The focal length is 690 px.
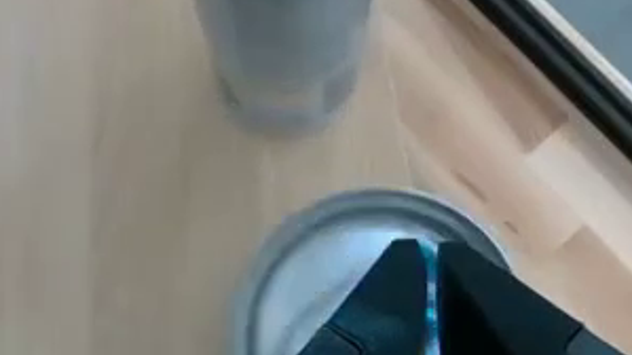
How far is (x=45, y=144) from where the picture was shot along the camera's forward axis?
27.0 centimetres

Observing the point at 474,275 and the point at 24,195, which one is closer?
the point at 474,275

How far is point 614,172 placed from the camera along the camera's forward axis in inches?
16.52

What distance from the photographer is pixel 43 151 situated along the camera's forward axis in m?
0.269

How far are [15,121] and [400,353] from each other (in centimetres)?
24.1

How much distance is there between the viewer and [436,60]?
446 millimetres

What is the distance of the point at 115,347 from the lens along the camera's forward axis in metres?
0.247

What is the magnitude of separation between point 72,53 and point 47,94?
1.9cm

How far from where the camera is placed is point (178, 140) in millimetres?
271

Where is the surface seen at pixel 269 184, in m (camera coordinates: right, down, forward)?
(-0.017, 0.003, 0.265)

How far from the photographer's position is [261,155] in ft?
0.882

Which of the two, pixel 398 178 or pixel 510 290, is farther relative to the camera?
pixel 398 178

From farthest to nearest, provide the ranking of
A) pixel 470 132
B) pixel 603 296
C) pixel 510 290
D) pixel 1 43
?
1. pixel 470 132
2. pixel 603 296
3. pixel 1 43
4. pixel 510 290

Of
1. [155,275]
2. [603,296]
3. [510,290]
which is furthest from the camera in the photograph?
[603,296]

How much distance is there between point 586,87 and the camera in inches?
16.83

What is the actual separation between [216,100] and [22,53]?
0.080 m

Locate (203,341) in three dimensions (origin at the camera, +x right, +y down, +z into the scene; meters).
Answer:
(-0.039, 0.057, 0.247)

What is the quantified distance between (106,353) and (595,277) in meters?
0.284

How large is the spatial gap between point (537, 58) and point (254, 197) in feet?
0.845

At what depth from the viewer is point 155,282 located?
254 mm

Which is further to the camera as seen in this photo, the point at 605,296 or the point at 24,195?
the point at 605,296

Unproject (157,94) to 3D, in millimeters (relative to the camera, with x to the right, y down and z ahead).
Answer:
(-62, -33, 277)

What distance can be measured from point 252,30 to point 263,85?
3.6 cm
